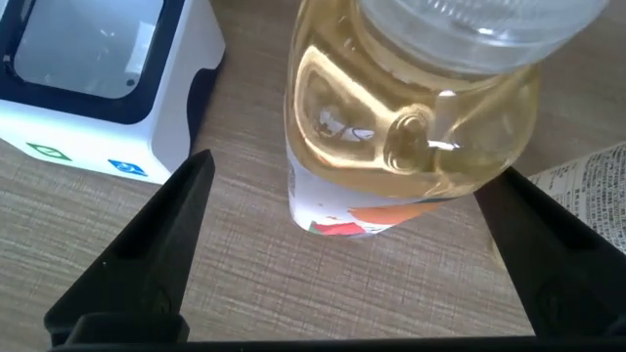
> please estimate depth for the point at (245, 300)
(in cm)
19.3
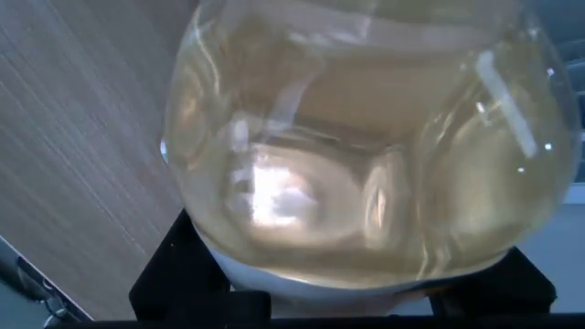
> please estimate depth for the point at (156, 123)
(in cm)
32.1
